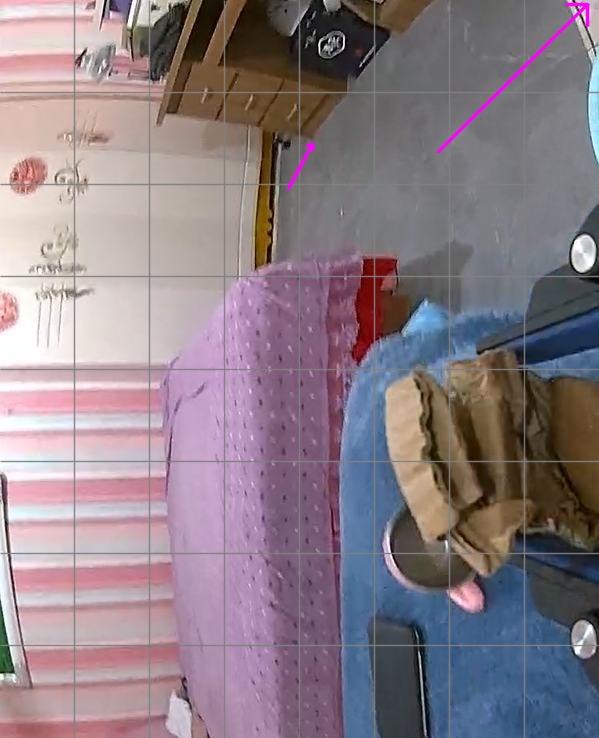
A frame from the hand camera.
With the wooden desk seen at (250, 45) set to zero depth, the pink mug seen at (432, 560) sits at -135.1 cm.
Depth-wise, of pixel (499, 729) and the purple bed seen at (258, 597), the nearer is pixel (499, 729).
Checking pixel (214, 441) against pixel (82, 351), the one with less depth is pixel (214, 441).
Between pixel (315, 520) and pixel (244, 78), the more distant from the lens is pixel (244, 78).
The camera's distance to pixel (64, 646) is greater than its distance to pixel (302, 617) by 141.5 cm.
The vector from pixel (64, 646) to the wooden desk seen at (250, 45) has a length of 325.2 cm.
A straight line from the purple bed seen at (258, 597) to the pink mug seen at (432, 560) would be 80.3 cm long.
